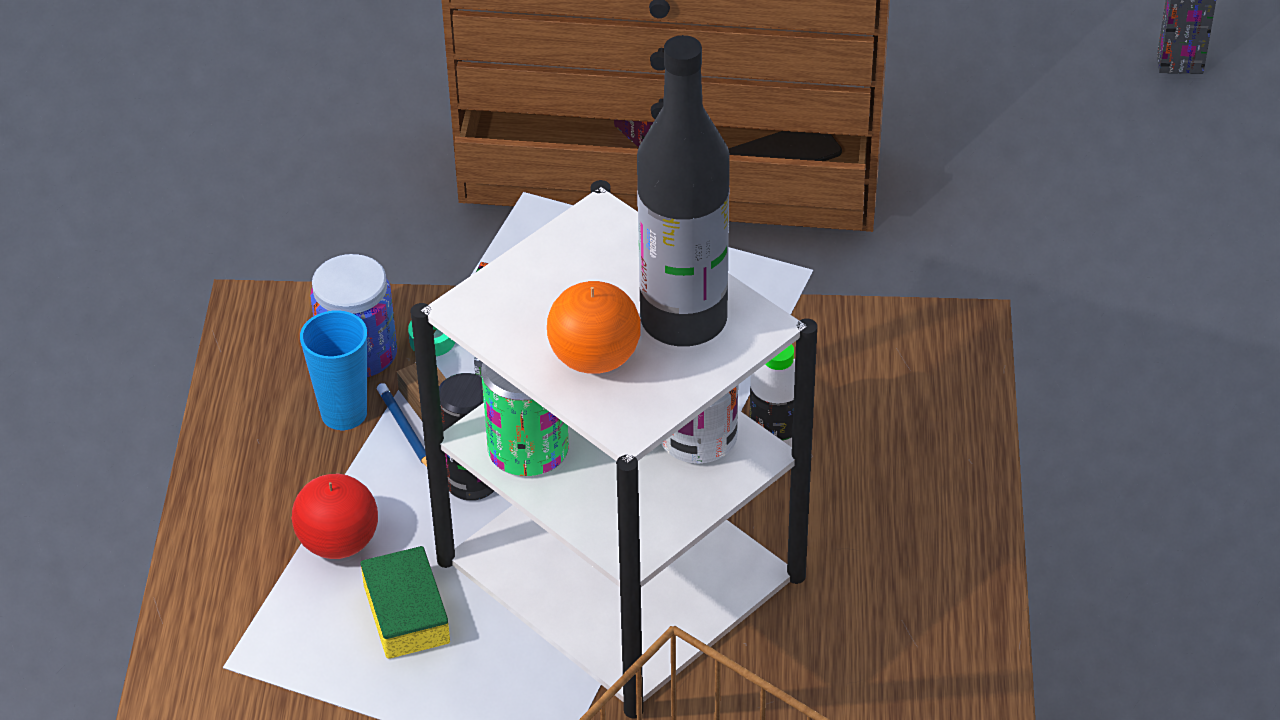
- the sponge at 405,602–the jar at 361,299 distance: 1 ft
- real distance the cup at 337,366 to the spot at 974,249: 5 ft
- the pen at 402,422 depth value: 9 ft
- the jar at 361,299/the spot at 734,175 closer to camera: The jar at 361,299
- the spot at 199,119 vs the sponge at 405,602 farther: The spot at 199,119
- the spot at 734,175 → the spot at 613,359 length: 5 ft
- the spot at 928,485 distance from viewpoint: 9 ft
